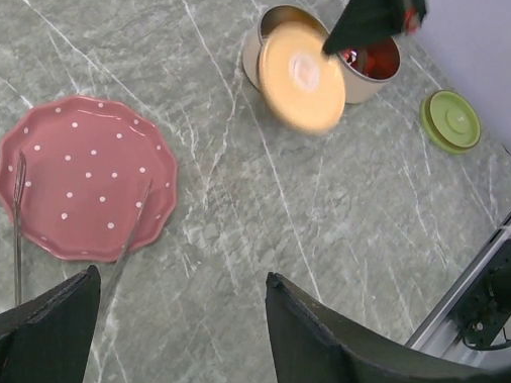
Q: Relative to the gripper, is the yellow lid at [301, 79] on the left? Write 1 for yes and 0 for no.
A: 0
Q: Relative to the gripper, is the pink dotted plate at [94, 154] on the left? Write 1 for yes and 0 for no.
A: 1
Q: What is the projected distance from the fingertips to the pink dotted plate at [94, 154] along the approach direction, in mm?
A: 278 millimetres
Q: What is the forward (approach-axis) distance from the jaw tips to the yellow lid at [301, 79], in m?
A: 0.308 metres
